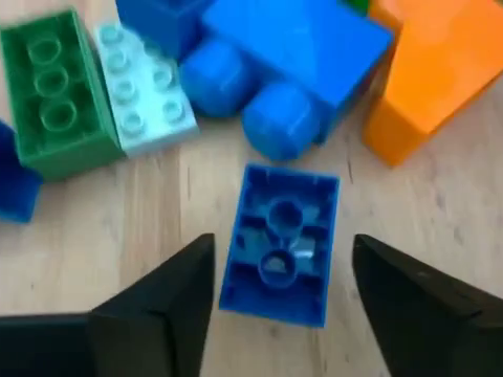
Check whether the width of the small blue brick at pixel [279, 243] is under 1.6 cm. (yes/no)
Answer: no
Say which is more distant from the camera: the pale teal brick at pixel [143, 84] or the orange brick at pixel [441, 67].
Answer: pale teal brick
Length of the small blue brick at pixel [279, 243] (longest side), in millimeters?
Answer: 43
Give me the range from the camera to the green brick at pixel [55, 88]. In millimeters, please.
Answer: 134
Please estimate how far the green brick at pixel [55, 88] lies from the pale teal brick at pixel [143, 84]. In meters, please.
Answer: 0.034
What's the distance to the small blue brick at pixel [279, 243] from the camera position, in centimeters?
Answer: 10.5
